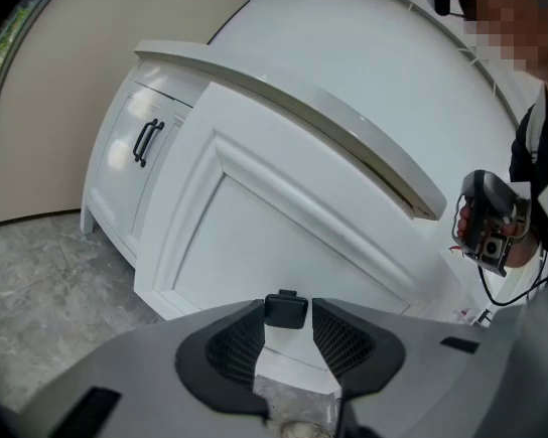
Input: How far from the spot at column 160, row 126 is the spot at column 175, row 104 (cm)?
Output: 6.5
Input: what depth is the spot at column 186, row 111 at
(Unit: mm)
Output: 293
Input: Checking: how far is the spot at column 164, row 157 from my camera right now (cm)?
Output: 31.7
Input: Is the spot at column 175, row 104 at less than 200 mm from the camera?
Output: No.
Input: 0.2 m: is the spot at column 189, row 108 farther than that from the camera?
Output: Yes.
